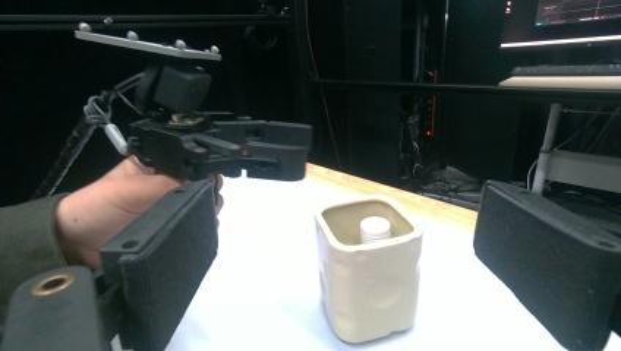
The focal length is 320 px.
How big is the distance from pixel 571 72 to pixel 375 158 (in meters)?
0.902

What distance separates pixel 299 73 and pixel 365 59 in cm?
33.8

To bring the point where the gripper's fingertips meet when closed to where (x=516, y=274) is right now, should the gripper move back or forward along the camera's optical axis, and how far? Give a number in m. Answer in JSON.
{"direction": "back", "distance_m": 0.032}

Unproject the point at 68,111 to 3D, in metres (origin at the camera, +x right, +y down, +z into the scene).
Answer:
(-0.775, -0.203, 1.010)

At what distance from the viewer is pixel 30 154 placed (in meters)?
0.970

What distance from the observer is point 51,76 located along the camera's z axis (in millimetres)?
962

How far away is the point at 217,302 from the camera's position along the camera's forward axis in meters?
0.347

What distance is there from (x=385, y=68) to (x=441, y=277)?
138.9cm

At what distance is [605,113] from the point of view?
1581 mm

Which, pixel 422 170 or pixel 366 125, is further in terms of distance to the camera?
pixel 422 170

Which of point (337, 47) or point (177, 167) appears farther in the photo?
point (337, 47)

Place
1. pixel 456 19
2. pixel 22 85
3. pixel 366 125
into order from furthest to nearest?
pixel 456 19 → pixel 366 125 → pixel 22 85

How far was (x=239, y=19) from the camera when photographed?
127.1 centimetres

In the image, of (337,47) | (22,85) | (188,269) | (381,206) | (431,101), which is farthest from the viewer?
(431,101)

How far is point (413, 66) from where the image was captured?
2084mm

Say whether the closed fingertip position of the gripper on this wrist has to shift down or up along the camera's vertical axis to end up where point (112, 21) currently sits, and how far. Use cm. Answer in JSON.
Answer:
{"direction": "up", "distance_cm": 46.7}

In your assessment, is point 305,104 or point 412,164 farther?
point 412,164

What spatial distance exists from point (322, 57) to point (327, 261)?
4.673ft

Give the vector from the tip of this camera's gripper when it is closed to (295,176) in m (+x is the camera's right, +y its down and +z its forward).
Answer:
(-0.019, -0.006, 0.106)

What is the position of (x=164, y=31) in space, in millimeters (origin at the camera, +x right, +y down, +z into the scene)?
(-532, -527, 1157)

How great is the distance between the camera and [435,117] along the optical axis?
218.5 centimetres

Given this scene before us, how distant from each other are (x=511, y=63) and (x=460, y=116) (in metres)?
0.427

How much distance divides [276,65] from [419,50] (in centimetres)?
104.0

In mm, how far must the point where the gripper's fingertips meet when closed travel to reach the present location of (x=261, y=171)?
112

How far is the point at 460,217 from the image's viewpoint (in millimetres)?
511

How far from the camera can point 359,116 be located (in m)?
1.682

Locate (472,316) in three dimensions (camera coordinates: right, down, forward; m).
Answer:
(0.155, 0.136, 0.303)
